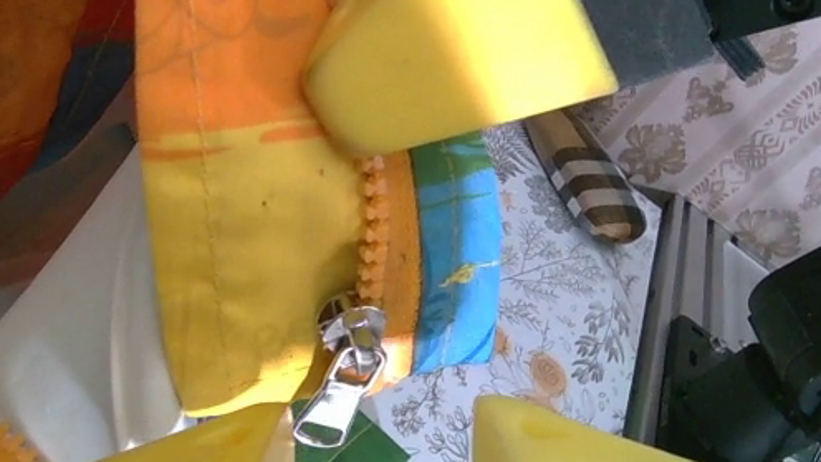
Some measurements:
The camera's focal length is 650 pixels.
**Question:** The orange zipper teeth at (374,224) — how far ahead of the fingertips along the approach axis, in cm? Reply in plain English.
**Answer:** The fingertips would come level with the orange zipper teeth at (374,224) after a forward move of 1.3 cm.

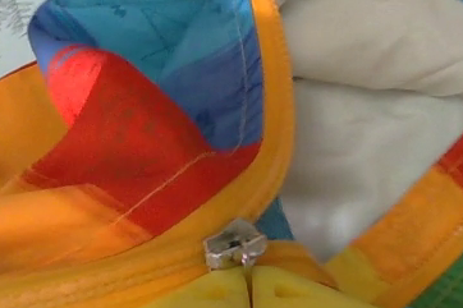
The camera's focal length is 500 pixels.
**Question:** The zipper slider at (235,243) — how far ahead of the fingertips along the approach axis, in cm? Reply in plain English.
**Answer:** The fingertips would come level with the zipper slider at (235,243) after a forward move of 0.8 cm.

